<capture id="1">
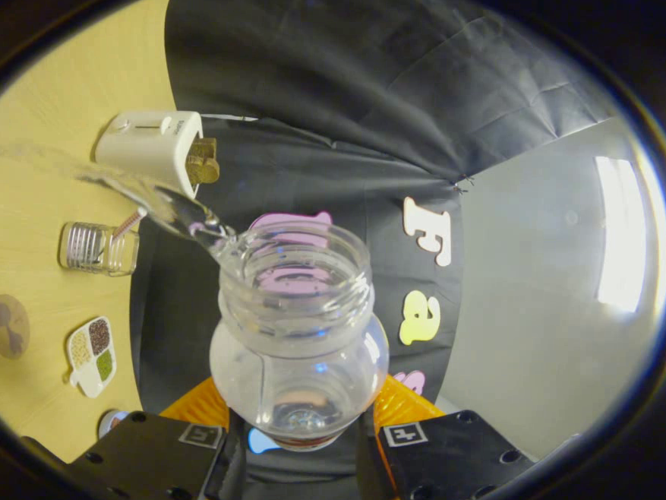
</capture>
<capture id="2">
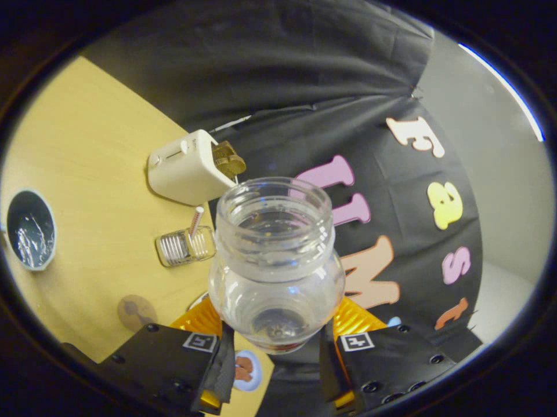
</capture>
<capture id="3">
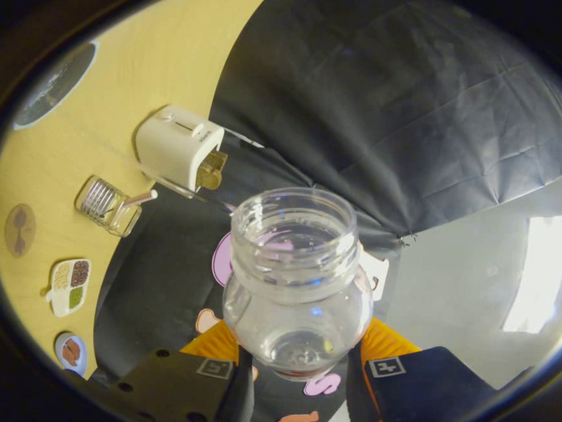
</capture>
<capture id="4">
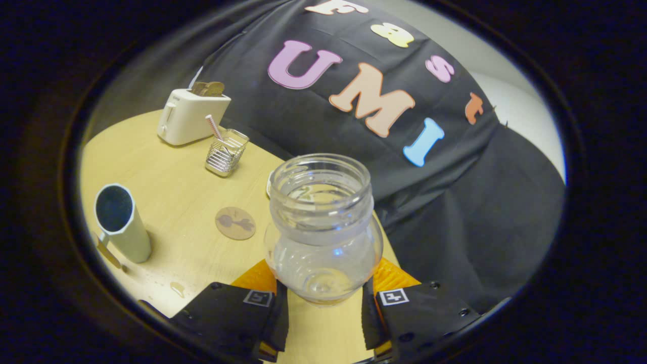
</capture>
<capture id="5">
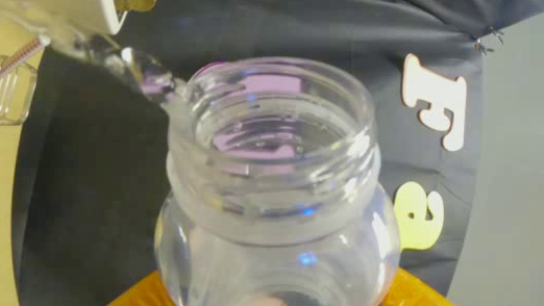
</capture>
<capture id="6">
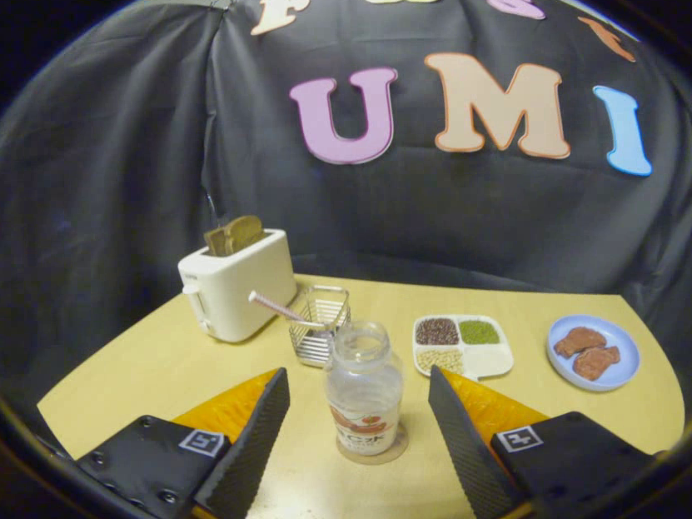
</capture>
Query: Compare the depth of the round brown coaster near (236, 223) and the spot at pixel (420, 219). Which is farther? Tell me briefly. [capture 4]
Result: The farther one is the spot at pixel (420, 219).
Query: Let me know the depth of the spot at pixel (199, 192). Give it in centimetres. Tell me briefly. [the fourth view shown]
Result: 29 cm.
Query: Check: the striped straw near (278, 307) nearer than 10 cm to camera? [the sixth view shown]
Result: No
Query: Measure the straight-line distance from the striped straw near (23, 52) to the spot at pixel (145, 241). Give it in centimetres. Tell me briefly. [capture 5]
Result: Roughly 58 cm in a straight line.
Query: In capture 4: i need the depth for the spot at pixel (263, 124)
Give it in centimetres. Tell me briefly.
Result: I'd estimate 71 cm.
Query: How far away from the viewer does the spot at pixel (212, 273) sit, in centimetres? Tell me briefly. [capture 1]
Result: Depth: 70 cm.
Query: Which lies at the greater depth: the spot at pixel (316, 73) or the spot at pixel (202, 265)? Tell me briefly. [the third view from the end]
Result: The spot at pixel (316, 73) lies farther out.
